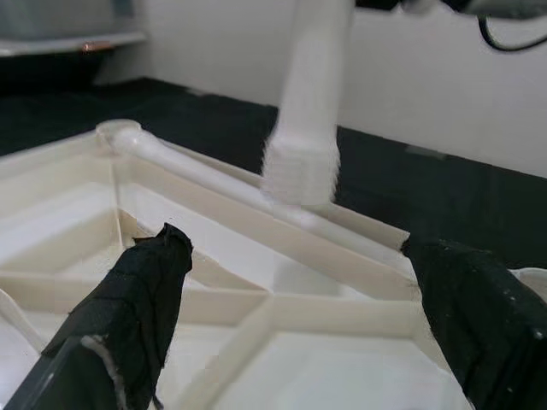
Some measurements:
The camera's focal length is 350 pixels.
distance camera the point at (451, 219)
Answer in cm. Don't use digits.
forty centimetres
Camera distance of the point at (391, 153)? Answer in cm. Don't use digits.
fifty-six centimetres
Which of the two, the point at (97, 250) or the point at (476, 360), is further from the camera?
the point at (97, 250)
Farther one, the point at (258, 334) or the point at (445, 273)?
the point at (258, 334)
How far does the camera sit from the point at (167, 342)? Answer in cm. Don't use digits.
eight centimetres
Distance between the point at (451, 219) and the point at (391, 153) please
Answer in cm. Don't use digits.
eighteen centimetres
